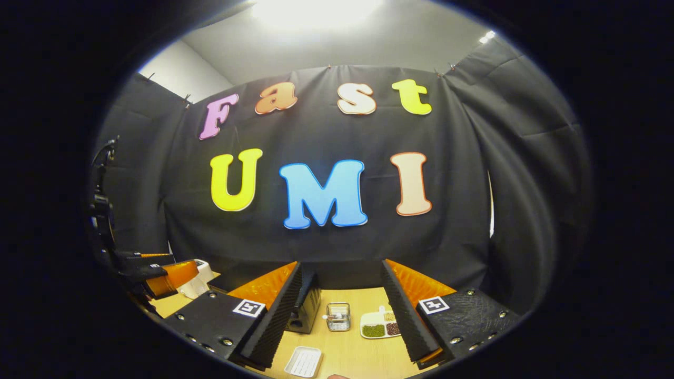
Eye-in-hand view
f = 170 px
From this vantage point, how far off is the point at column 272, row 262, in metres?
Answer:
0.662 m
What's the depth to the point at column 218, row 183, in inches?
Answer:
26.8 in
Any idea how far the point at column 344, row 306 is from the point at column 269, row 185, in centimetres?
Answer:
62.4 cm
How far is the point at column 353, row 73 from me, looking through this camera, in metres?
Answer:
0.725 m
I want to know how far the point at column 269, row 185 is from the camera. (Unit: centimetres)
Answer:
68.4 cm
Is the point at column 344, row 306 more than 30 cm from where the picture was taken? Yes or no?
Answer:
yes
